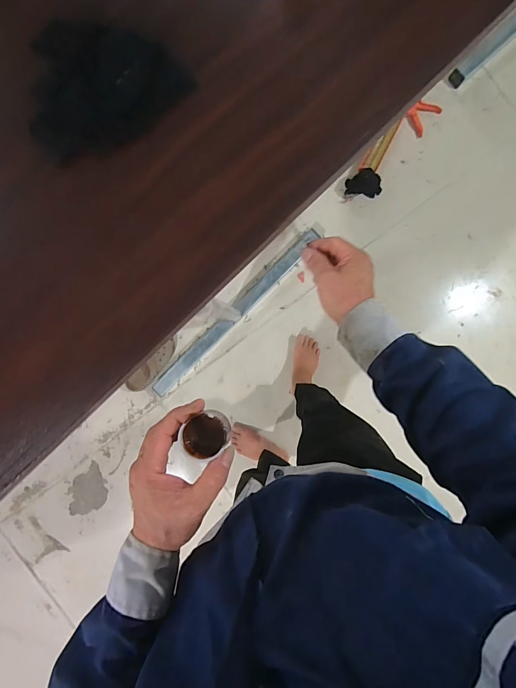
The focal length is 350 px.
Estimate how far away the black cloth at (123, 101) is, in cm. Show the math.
Edges: (32, 88), (195, 88)
Real size ≈ 19.0 cm
Size in pixels = 195 − 32 = 163 px
Depth = focal length × real size ÷ size in pixels = 350 × 19.0 ÷ 163 = 40.8 cm
